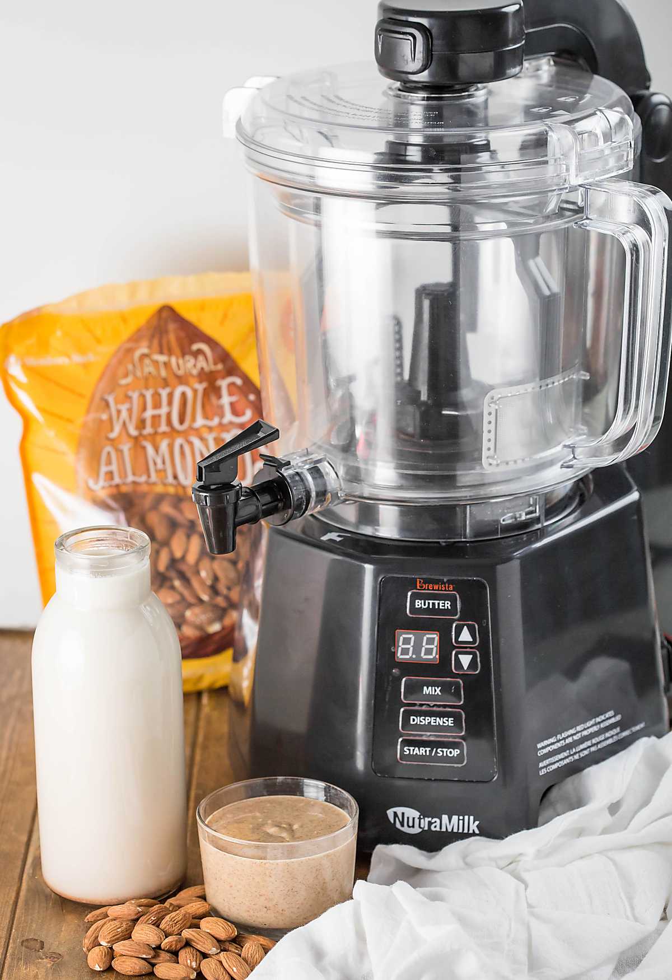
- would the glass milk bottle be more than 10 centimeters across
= no
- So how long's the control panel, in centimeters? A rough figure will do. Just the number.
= 10
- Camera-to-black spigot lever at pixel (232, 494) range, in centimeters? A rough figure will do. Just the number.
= 89
